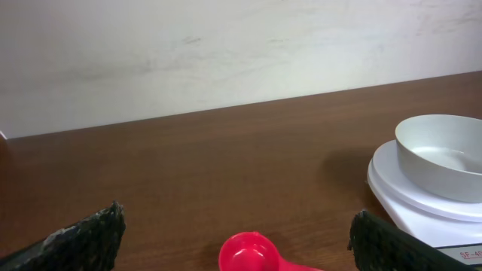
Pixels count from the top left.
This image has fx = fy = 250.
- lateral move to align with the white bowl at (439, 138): 26 cm to the right
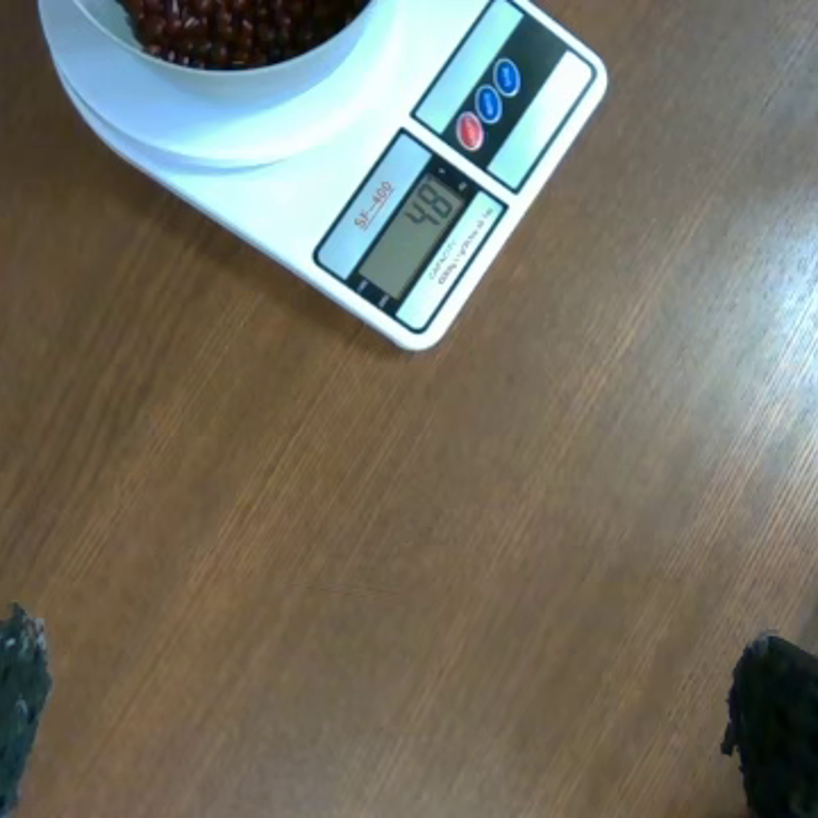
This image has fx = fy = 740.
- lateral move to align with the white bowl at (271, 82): 4 cm to the left
